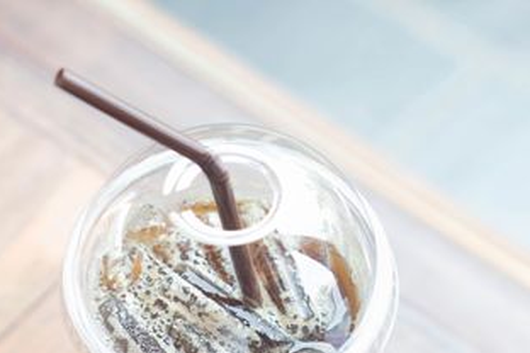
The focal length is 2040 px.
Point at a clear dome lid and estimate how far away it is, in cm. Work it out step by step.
Position in the image: (196, 291)
Endpoints: (63, 287), (393, 280)
Apparent size = √((393 − 63)² + (287 − 280)²) = 330 px
Actual size ≈ 10.2 cm
Depth = focal length × actual size ÷ apparent size = 2040 × 10.2 ÷ 330 = 63.1 cm
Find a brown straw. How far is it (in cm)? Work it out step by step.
Position in the image: (186, 151)
Endpoints: (63, 68), (259, 304)
Apparent size = √((259 − 63)² + (304 − 68)²) = 307 px
Actual size ≈ 9.1 cm
Depth = focal length × actual size ÷ apparent size = 2040 × 9.1 ÷ 307 = 60.5 cm
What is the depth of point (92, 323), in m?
0.631
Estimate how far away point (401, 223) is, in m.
0.797
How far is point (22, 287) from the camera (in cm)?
79.0
